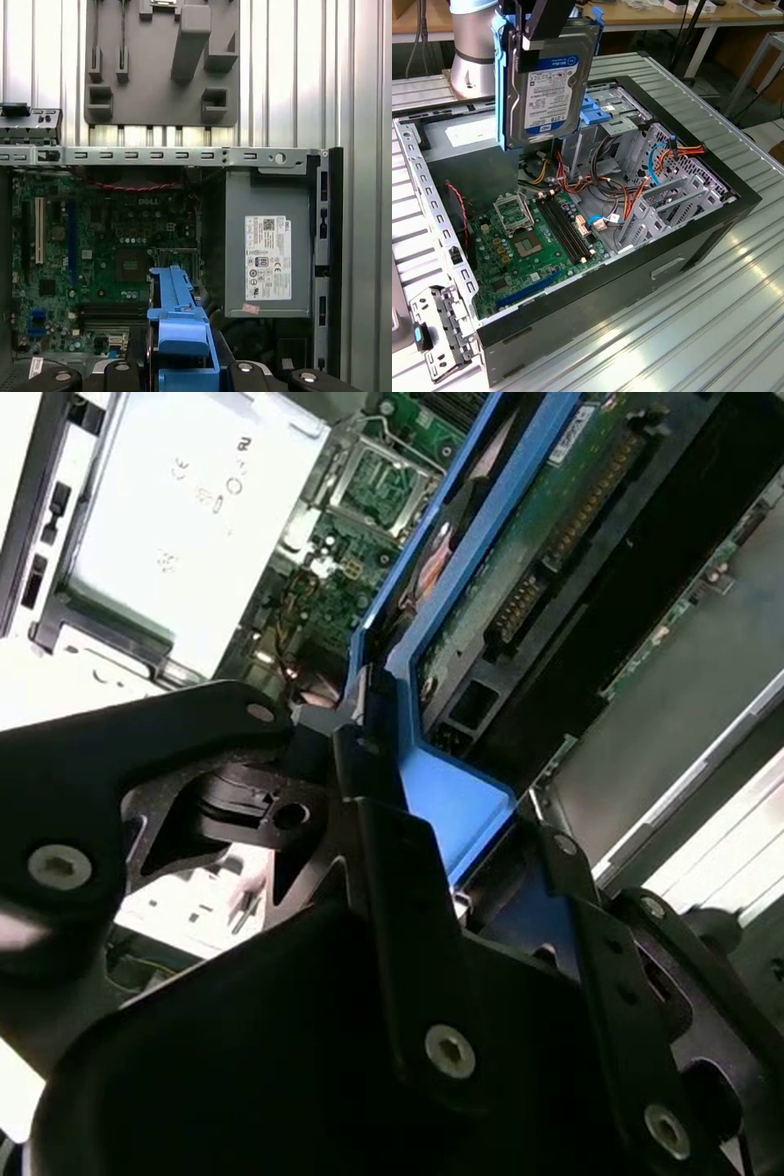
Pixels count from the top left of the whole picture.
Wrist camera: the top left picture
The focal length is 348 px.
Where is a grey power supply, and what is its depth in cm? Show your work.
Position in the image: (267, 266)
Endpoints: (260, 175), (260, 316)
Size in pixels = 316 − 175 = 141 px
True size ≈ 12.9 cm
Depth = focal length × true size ÷ size in pixels = 348 × 12.9 ÷ 141 = 31.8 cm
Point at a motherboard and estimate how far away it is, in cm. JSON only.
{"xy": [104, 251], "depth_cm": 45.5}
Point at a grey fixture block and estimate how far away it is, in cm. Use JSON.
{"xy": [161, 58], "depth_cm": 46.6}
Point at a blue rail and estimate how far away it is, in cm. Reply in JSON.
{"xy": [179, 334], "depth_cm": 12.0}
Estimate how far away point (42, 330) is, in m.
0.453
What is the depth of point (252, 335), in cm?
46.5
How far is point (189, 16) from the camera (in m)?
0.329
